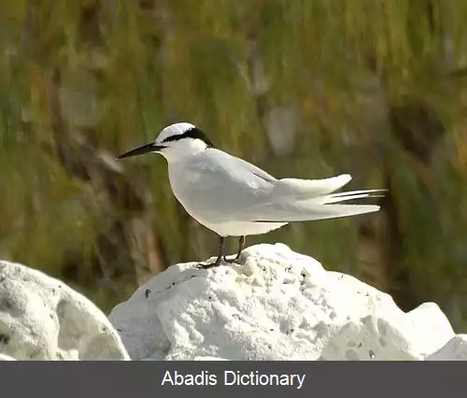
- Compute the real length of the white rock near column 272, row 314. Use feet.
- Approximately 1.4 feet.
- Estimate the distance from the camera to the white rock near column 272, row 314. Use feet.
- About 5.9 feet from the camera.
